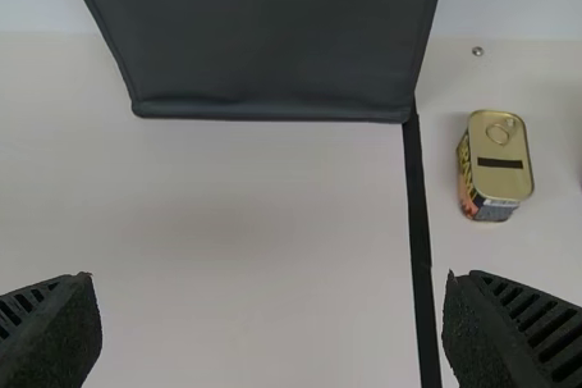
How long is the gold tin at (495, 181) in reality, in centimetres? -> 10.6 centimetres
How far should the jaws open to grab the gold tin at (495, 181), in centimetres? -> 6.3 centimetres
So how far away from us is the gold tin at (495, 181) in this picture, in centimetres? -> 45.5 centimetres
